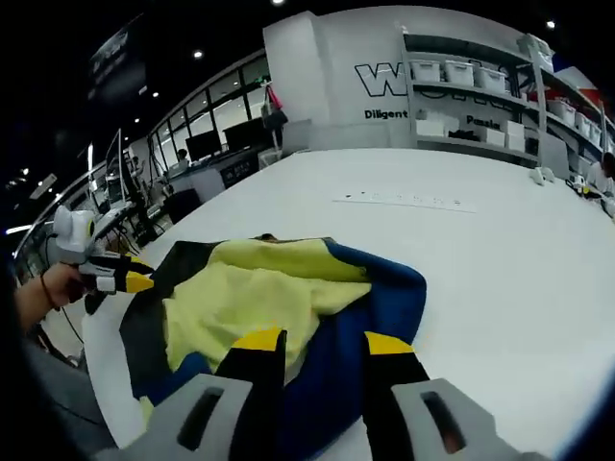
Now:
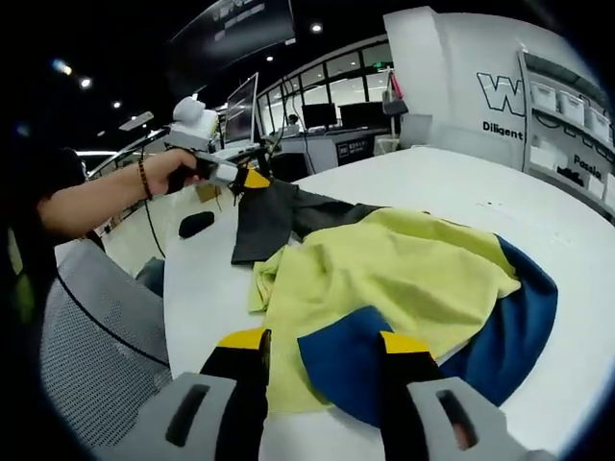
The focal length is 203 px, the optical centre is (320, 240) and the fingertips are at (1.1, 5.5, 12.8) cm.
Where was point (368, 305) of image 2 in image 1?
[193, 352]
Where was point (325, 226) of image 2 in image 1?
[184, 278]
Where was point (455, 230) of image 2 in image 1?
[278, 250]
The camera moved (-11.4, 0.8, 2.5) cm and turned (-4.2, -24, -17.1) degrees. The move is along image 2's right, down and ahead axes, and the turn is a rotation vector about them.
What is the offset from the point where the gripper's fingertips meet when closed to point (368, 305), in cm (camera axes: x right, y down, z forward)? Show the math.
Same point in image 1: (193, 352)
Lens distortion: too large to triangulate
Estimated depth ≈ 16.7 cm
Right of the camera ≈ 4.2 cm
Down from the camera ≈ 5.7 cm
From the fingertips = (right, down, depth) - fingertips = (4.2, 5.7, 16.7) - (1.1, 5.5, 12.8) = (3.1, 0.2, 3.9) cm
Between the fingers? no
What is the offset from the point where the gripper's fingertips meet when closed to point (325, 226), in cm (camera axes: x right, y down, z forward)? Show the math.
Same point in image 1: (184, 278)
Lens distortion: too large to triangulate
Estimated depth ≈ 32.1 cm
Right of the camera = (x - centre x) × depth / focal length = (325 - 320) × 32.1 / 203 = 0.8 cm
Down from the camera = (y - centre y) × depth / focal length = (226 - 240) × 32.1 / 203 = -2.2 cm
From the fingertips = (right, down, depth) - fingertips = (0.8, -2.2, 32.1) - (1.1, 5.5, 12.8) = (-0.3, -7.7, 19.3) cm
Between the fingers? no
